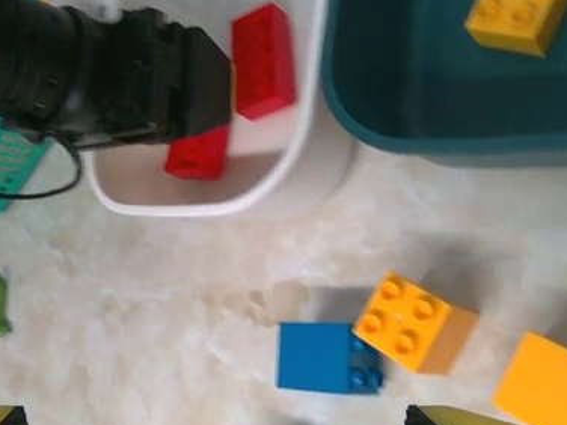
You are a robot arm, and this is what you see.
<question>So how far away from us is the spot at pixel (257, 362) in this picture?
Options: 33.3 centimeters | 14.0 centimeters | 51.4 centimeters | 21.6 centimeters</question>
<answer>33.3 centimeters</answer>
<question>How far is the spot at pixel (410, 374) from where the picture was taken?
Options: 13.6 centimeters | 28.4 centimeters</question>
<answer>28.4 centimeters</answer>
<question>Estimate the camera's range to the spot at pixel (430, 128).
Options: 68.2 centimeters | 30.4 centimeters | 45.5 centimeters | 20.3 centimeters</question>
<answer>30.4 centimeters</answer>
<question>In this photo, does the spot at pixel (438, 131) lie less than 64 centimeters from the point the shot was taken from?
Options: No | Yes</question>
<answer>Yes</answer>
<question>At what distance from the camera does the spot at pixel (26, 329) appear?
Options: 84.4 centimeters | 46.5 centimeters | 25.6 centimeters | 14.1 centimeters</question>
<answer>46.5 centimeters</answer>
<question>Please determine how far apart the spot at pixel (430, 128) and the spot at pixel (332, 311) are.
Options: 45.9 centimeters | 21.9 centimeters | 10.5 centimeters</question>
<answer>10.5 centimeters</answer>
